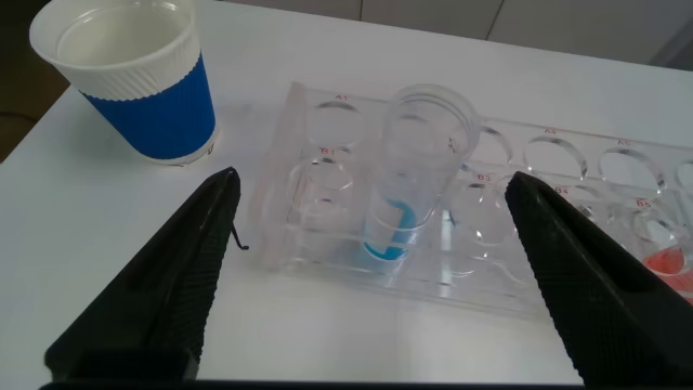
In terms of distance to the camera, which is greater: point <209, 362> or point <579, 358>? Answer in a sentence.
Point <209, 362> is deeper.
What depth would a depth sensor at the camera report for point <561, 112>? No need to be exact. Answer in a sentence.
Its depth is about 278 millimeters.
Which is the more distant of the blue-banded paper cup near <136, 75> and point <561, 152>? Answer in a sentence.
The more distant is point <561, 152>.
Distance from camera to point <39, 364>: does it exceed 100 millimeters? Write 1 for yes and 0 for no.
1
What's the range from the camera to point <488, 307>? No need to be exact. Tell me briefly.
Depth: 199 millimeters.
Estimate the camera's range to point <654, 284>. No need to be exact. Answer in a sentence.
The camera is 73 millimeters from point <654, 284>.
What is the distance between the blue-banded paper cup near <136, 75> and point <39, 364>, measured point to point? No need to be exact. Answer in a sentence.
The distance is about 155 millimeters.
